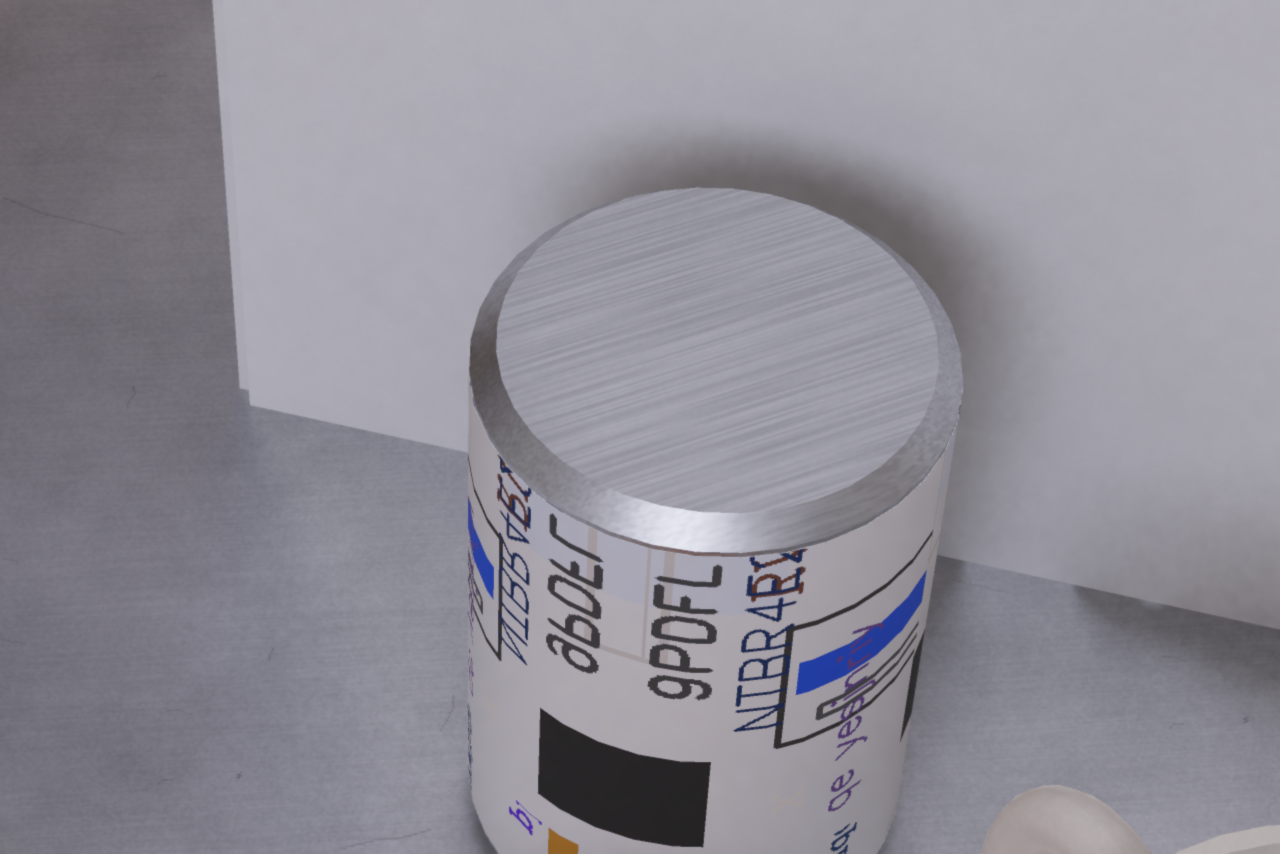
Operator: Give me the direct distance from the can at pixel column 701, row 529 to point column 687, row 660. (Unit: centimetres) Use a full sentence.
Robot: Point column 687, row 660 lies at a distance from the can at pixel column 701, row 529 of about 2.8 cm.
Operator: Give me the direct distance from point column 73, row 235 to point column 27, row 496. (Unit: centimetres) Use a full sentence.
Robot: Point column 27, row 496 lies at a distance from point column 73, row 235 of about 6.7 cm.
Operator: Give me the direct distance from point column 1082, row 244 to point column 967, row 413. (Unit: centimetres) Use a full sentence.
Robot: Point column 967, row 413 lies at a distance from point column 1082, row 244 of about 4.8 cm.
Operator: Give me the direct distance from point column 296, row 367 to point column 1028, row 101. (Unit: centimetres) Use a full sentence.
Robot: Point column 1028, row 101 lies at a distance from point column 296, row 367 of about 16.0 cm.
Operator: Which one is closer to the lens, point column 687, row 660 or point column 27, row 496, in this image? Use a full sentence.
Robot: In this photo, of point column 687, row 660 and point column 27, row 496, the one closer to the camera is point column 687, row 660.
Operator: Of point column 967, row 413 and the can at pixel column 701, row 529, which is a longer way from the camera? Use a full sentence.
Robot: In this photo, of point column 967, row 413 and the can at pixel column 701, row 529, the more distant one is point column 967, row 413.
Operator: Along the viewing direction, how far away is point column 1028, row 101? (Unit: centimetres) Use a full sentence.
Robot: Along the camera's viewing axis, point column 1028, row 101 is 55.7 cm out.
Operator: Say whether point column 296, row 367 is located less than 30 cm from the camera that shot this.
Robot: No.
